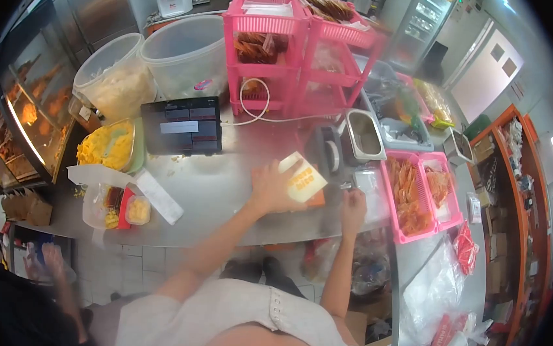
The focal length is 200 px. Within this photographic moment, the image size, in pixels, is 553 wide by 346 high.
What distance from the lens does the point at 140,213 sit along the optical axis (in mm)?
436

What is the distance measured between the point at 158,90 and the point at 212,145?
383mm

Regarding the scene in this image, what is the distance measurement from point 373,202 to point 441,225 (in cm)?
28.9

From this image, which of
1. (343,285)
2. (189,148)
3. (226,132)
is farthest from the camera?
(226,132)

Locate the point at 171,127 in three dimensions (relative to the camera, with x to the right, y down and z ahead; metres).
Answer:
(-0.304, -0.134, 0.512)

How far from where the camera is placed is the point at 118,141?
1.549 ft

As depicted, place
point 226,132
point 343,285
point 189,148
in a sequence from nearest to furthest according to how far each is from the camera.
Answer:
point 343,285 < point 189,148 < point 226,132

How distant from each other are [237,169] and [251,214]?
8.91 inches

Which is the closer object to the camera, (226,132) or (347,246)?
(347,246)

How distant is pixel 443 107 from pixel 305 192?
36.57 inches

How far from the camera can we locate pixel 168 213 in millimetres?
476

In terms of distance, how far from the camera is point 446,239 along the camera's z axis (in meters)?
0.511

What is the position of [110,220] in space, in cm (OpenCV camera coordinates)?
(-46.6, 12.8, 40.7)

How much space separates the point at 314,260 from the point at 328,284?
0.369 metres

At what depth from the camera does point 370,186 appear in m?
0.554

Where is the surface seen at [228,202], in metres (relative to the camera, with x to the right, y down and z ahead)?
(-0.133, 0.083, 0.548)

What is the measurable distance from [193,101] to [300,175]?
0.343 metres

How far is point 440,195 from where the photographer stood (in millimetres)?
570

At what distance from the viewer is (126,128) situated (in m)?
0.535

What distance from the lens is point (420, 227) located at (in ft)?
1.593

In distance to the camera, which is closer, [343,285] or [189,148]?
[343,285]

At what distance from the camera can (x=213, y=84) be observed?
0.575 metres
